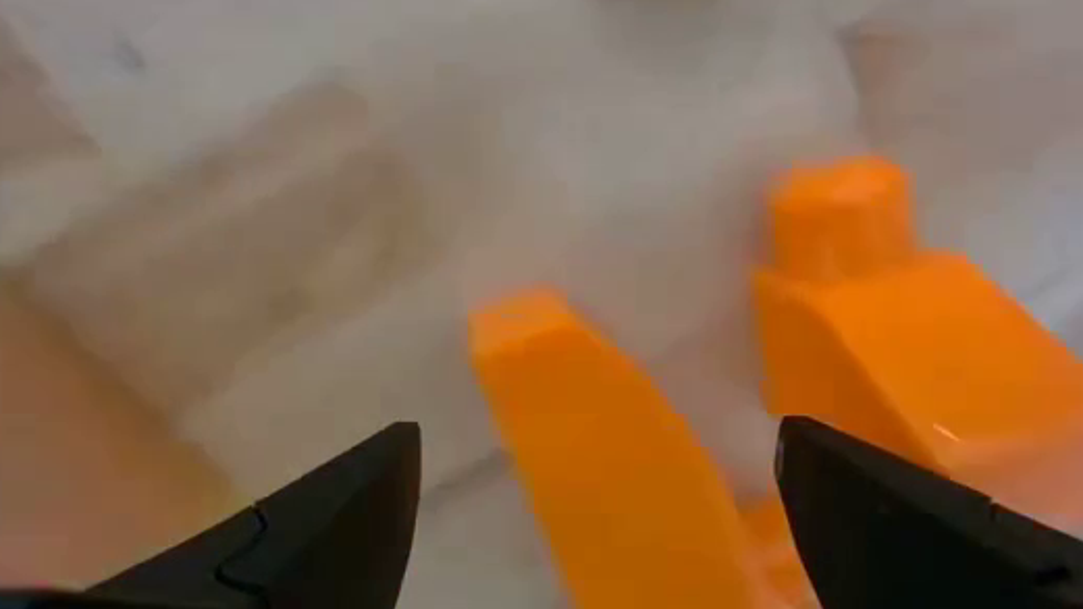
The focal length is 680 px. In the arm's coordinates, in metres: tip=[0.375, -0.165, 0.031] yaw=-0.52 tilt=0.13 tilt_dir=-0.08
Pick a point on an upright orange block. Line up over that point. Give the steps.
Upright orange block: pixel (620, 491)
Spot straight below the gripper: (589, 417)
Offset right in the image ≈ 0.006 m
Offset up in the image ≈ -0.015 m
Image right, in the arm's axes = (cos(yaw), sin(yaw)) = (cos(-0.52), sin(-0.52)) = (0.868, -0.497)
Image up, in the arm's axes = (-sin(yaw), cos(yaw)) = (0.497, 0.868)
Move = offset right × image right + offset up × image up = 0.006 × (0.868, -0.497) + (-0.015) × (0.497, 0.868) = (-0.002, -0.016) m
New position = tip + move = (0.375, -0.165) + (-0.002, -0.016) = (0.373, -0.181) m
Length of the move = √((-0.002)² + (-0.016)²) = 0.016 m
Lined up to begin with (within 0.02 m)? 0.016 < 0.02, so yes
